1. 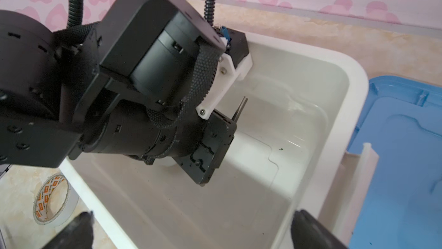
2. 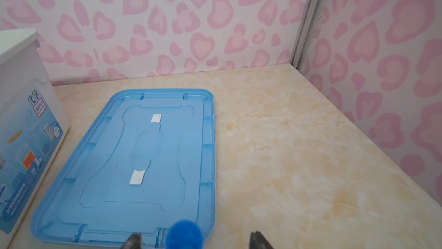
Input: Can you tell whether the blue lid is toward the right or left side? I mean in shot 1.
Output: Right
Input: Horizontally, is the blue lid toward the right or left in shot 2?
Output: Left
